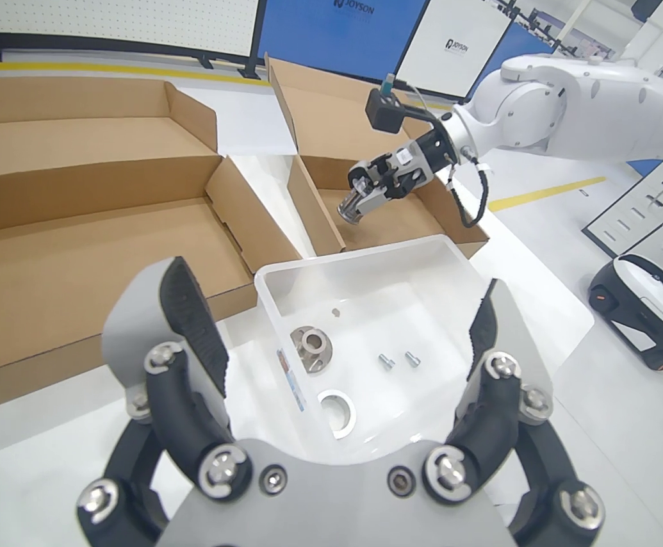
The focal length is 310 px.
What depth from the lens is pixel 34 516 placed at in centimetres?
21.7

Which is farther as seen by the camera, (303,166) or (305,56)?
(305,56)

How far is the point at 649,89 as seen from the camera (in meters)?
0.302

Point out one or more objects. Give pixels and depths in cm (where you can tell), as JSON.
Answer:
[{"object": "ring", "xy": [338, 412]}, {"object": "clear tray", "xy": [360, 252]}, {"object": "flanged bushing", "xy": [311, 346], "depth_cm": 37.7}]

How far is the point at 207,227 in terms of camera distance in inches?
17.12

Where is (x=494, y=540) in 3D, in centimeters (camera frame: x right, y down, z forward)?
(3.0, 4.9, 5.4)

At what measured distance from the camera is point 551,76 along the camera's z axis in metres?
0.329

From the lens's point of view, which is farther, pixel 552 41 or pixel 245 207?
pixel 552 41

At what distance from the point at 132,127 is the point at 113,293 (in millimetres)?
298

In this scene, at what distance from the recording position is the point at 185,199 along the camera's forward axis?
1.471 ft

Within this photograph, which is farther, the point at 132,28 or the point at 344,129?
the point at 132,28

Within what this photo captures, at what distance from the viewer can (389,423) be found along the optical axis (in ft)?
1.173

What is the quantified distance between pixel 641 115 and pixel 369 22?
2.373 meters

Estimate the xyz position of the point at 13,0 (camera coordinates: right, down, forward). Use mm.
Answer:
(-1484, -1269, 1188)

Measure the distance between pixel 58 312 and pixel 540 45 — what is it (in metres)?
4.404

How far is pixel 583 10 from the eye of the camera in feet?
10.527

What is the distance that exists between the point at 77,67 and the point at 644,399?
127.93 inches

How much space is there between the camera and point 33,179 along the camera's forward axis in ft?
1.011
